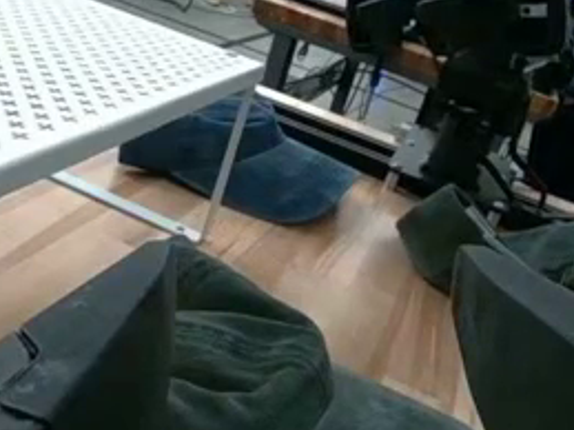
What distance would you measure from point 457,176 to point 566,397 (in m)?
0.69

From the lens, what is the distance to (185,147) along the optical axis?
0.61 meters

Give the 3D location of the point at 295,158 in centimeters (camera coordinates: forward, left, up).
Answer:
(66.8, -0.7, 5.3)

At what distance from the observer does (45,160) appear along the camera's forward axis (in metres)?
0.26

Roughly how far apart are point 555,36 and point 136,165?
1.156ft

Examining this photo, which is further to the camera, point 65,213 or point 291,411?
point 65,213

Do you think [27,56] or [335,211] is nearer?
[27,56]

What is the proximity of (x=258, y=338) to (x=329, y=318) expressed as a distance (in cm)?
15.1

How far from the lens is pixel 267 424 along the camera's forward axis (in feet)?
1.00

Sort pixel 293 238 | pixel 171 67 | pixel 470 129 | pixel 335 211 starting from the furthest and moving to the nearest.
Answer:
pixel 470 129, pixel 335 211, pixel 293 238, pixel 171 67

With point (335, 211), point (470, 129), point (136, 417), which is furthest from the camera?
point (470, 129)

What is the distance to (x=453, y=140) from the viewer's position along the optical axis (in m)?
0.75

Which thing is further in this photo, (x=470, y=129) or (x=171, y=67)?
(x=470, y=129)

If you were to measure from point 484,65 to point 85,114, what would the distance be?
48.6 centimetres

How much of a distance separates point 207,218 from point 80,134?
0.881 ft

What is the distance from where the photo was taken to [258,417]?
0.30 metres

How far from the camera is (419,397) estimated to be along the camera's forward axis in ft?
1.42

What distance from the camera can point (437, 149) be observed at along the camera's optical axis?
757mm

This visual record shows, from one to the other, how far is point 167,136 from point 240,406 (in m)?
0.35

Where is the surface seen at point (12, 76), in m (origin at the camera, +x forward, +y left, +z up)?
(0.311, 0.123, 0.062)

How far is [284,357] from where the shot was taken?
0.33 m

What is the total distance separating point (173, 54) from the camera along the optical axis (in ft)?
1.45

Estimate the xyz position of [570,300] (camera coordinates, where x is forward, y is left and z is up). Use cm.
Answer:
(8.7, -3.3, -1.0)
